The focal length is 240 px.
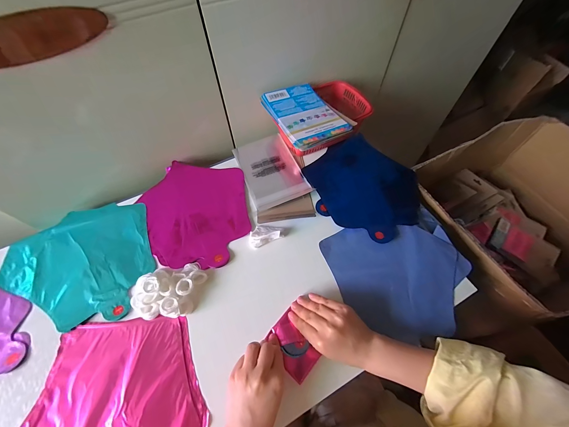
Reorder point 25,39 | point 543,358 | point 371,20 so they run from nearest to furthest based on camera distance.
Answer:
point 25,39 < point 371,20 < point 543,358

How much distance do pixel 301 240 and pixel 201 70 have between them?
1.710 feet

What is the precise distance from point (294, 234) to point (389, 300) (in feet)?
0.65

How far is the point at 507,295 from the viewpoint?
0.47 metres

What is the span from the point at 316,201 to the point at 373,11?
44.8 centimetres

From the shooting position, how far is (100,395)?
344mm

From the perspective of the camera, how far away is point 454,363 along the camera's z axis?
298 millimetres

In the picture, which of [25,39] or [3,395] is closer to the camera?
[25,39]

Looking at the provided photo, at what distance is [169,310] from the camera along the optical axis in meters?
0.38

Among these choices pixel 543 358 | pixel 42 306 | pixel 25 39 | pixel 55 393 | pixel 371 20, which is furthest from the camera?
pixel 543 358

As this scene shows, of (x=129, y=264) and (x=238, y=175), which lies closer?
(x=129, y=264)

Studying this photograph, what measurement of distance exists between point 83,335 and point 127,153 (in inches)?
17.55

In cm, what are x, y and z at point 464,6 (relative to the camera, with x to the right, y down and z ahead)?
(62.5, -71.6, 85.2)

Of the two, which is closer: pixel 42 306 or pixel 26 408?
pixel 26 408

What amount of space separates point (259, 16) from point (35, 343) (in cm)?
77.1

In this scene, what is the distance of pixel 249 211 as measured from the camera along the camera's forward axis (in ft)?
1.63

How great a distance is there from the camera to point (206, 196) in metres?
0.52

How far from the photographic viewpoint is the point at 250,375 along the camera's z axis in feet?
0.99

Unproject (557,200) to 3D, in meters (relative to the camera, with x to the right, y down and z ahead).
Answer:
(0.829, -0.038, 0.747)

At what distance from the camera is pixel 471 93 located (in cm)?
145.7

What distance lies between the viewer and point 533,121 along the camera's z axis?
2.216 feet

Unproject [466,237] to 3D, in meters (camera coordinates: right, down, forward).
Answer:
(0.370, 0.049, 0.499)

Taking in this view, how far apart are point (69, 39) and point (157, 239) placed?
0.32 metres
